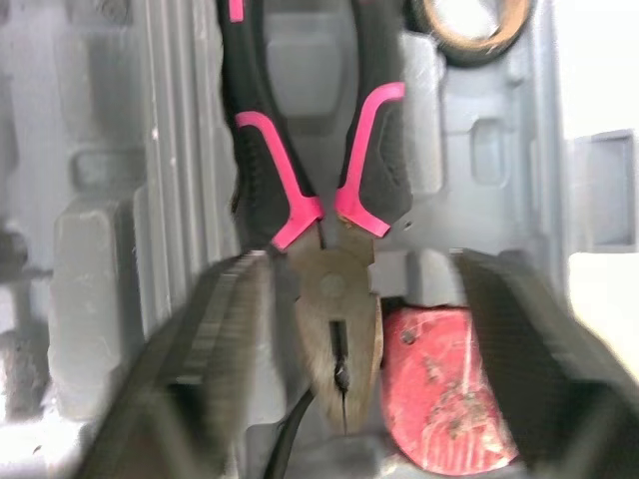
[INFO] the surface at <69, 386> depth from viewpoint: 0.114 metres
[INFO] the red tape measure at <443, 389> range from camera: 0.122 metres
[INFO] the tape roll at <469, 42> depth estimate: 0.123 metres
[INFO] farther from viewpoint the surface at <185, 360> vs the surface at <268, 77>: The surface at <268, 77>
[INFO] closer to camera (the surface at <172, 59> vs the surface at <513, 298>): The surface at <513, 298>
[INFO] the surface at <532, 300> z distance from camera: 0.068 metres
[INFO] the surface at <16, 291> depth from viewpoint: 0.115 metres
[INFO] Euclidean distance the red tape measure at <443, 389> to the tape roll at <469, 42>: 0.110 metres
